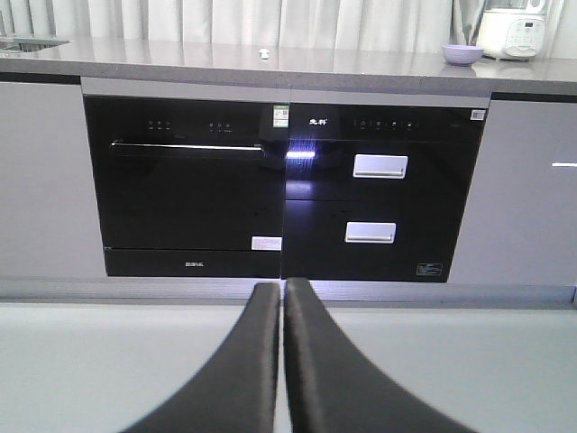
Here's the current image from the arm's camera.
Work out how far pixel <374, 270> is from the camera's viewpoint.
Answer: about 1.57 m
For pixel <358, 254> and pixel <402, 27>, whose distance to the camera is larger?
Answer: pixel <402, 27>
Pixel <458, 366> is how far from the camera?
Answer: about 1.38 m
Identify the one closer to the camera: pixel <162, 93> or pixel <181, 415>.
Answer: pixel <181, 415>
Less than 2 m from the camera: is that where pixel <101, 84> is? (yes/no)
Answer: yes
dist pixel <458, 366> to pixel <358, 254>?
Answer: about 0.45 m
